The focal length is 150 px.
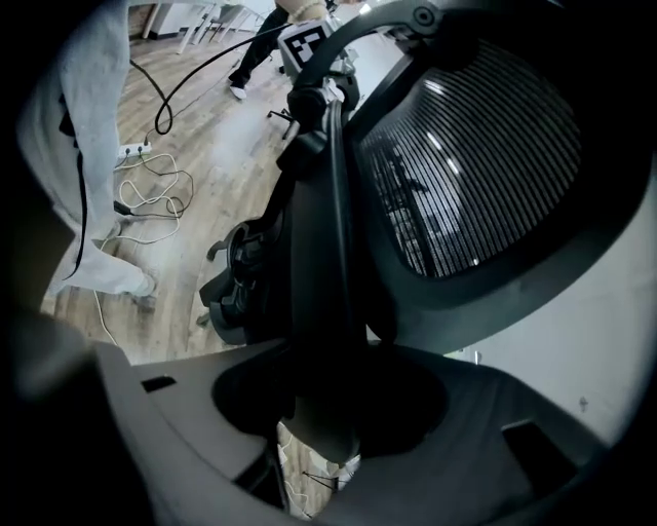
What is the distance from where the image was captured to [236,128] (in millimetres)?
1056

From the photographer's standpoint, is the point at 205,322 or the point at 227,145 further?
the point at 227,145

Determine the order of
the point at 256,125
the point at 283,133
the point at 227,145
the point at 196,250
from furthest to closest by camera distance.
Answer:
1. the point at 283,133
2. the point at 256,125
3. the point at 227,145
4. the point at 196,250

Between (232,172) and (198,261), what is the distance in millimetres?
744

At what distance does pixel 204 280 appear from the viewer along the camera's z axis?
74.9 centimetres

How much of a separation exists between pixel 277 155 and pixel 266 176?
1.282ft

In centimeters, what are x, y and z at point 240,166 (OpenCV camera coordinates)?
(-73.3, -77.3, 106.3)

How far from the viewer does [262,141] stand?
1289mm

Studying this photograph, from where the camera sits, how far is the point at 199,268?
0.740 meters

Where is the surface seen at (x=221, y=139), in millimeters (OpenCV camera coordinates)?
(-899, -1009, 931)

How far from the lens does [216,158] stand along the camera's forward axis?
2.935 feet

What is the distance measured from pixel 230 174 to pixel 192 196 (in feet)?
1.199

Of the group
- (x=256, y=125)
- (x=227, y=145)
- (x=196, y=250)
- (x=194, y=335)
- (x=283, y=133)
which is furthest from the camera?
(x=283, y=133)

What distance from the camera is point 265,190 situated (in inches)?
48.21

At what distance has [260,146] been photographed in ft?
4.120

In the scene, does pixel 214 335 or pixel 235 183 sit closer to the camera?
pixel 214 335

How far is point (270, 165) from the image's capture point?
4.333 ft

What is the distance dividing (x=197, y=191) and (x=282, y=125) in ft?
5.106

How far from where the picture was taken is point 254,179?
1.149 meters

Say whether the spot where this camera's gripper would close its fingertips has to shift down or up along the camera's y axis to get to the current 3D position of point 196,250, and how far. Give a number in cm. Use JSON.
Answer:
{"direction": "up", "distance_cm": 11.2}

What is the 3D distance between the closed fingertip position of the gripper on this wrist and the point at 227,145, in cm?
158.1

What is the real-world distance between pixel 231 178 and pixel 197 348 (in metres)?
1.169

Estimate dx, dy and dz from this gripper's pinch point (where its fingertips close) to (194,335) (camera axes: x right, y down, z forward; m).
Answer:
(-0.722, 0.354, 0.522)

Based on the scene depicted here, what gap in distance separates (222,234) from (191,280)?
0.349 metres

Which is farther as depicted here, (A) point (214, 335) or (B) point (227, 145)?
(B) point (227, 145)

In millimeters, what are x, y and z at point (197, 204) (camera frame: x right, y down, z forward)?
(-834, -351, 774)
